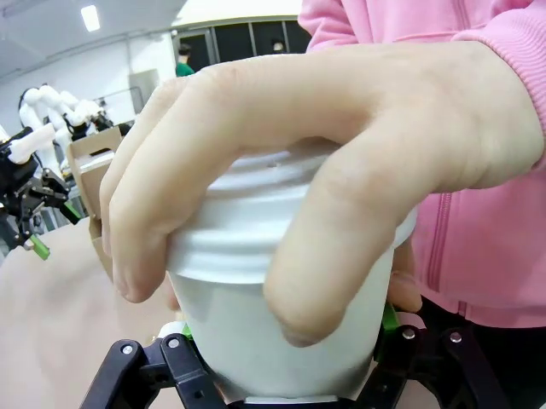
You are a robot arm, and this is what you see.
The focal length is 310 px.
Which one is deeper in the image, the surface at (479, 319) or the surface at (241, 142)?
The surface at (479, 319).
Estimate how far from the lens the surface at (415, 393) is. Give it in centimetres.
21.0 centimetres.
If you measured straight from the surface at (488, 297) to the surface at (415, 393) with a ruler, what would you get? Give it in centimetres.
10.6 centimetres.
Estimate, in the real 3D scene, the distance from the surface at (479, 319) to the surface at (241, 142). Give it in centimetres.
29.9 centimetres.
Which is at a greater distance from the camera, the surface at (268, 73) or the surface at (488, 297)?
The surface at (488, 297).
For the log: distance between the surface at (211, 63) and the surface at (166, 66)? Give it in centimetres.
90.3 centimetres.
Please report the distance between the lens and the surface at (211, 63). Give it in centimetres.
572.4 centimetres.
